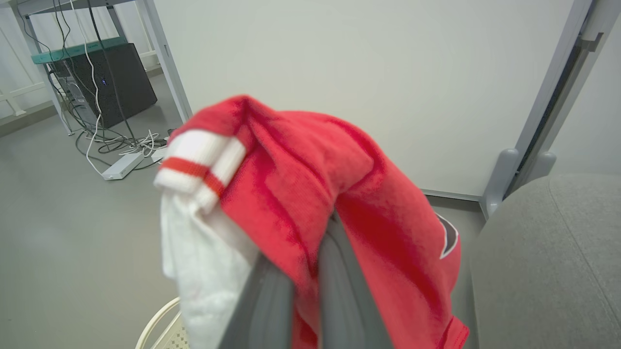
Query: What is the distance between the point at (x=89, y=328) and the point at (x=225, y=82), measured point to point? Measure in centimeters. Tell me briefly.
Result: The point at (x=89, y=328) and the point at (x=225, y=82) are 73.7 cm apart.
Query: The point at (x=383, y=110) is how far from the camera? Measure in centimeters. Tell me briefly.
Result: Measured from the camera, the point at (x=383, y=110) is 61.7 cm away.
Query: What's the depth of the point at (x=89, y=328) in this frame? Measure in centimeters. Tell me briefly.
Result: Along the camera's viewing axis, the point at (x=89, y=328) is 54.2 cm out.
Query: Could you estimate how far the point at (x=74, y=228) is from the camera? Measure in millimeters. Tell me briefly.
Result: In this image, the depth of the point at (x=74, y=228) is roughly 829 mm.
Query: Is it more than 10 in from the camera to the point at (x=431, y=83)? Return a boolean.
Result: true
